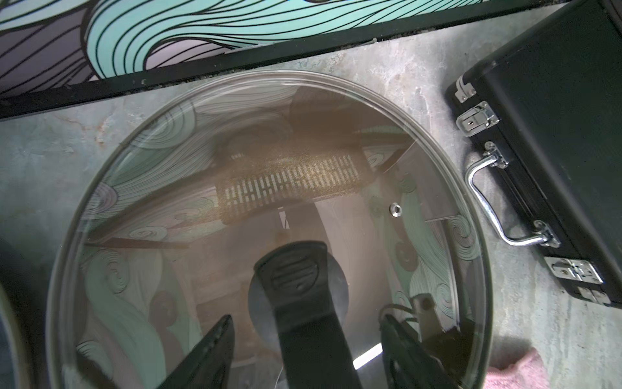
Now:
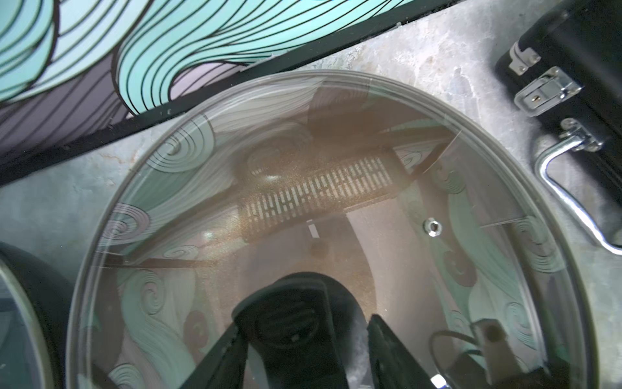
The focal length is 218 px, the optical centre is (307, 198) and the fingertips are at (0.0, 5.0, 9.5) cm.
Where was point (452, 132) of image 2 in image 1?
[411, 140]
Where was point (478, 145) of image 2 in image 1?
[431, 152]
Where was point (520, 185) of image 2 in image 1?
[458, 189]
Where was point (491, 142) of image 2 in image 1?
[440, 152]
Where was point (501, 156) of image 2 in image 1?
[446, 164]
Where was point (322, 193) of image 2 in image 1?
[298, 182]
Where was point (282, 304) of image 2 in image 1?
[293, 259]
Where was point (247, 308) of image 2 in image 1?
[267, 260]
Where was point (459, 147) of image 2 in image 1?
[415, 153]
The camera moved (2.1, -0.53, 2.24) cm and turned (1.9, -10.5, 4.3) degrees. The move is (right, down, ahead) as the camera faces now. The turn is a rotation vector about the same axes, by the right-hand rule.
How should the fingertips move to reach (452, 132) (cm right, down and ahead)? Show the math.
Match in image 1: (411, 140)
Lens distortion: small
Without the rotation = (411, 140) rotated by (-1.9, 10.5, -4.3) degrees = (459, 132)
Shift in x = 459 − 452 = 7 px, too small to triangulate
Depth ≈ 15.4 cm
Right of the camera ≈ 10.3 cm
Down from the camera ≈ -4.4 cm
Offset = (right, down, depth) − fingertips = (10.3, -4.4, 15.4) − (0.0, 5.0, 9.5) = (10.3, -9.4, 5.9) cm
Between the fingers? no
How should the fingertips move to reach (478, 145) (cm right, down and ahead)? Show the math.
Match in image 1: (431, 152)
Lens distortion: small
Without the rotation = (431, 152) rotated by (-1.9, 10.5, -4.3) degrees = (485, 142)
Shift in x = 485 − 478 = 7 px, too small to triangulate
Depth ≈ 14.8 cm
Right of the camera ≈ 11.7 cm
Down from the camera ≈ -3.4 cm
Offset = (right, down, depth) − fingertips = (11.7, -3.4, 14.8) − (0.0, 5.0, 9.5) = (11.7, -8.4, 5.3) cm
Between the fingers? no
